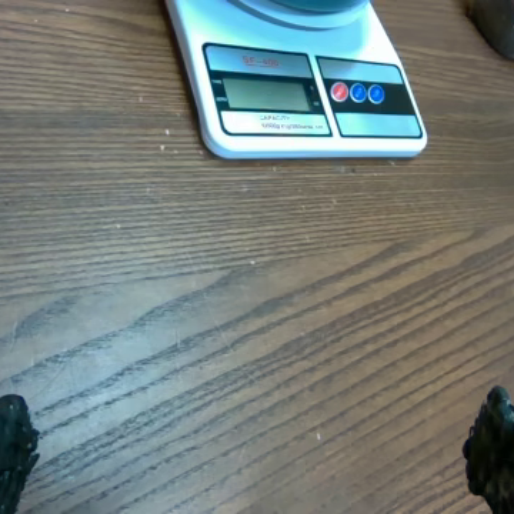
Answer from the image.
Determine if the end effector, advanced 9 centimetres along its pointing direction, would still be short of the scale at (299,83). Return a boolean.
true
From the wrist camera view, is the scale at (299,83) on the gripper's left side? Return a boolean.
false
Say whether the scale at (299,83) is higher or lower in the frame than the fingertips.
higher
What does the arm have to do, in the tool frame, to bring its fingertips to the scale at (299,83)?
2.2 centimetres to the right, 4.5 centimetres up, 21.0 centimetres forward
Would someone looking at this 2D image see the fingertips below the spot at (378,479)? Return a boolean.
false
